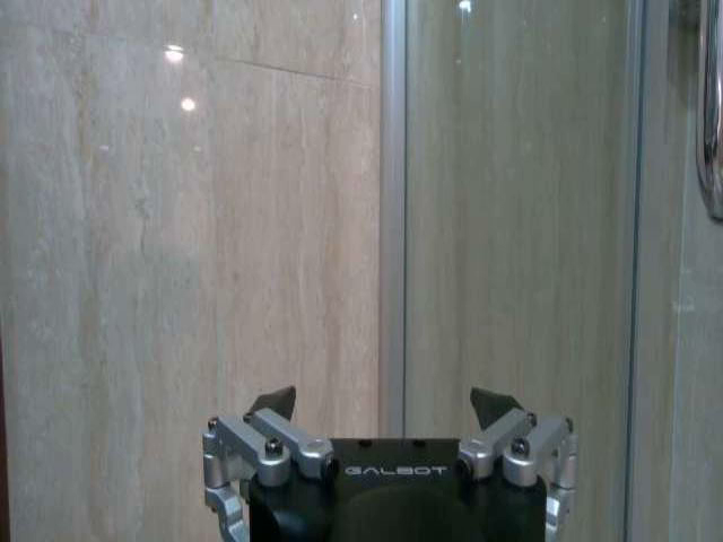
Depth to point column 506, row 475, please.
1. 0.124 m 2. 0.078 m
1
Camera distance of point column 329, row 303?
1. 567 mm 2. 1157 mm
1
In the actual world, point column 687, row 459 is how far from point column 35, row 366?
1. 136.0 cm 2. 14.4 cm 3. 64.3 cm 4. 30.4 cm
3
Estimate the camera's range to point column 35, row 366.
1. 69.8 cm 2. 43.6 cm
2
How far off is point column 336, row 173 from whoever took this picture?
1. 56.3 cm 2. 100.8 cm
1
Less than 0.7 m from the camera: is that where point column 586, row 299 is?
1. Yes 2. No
1
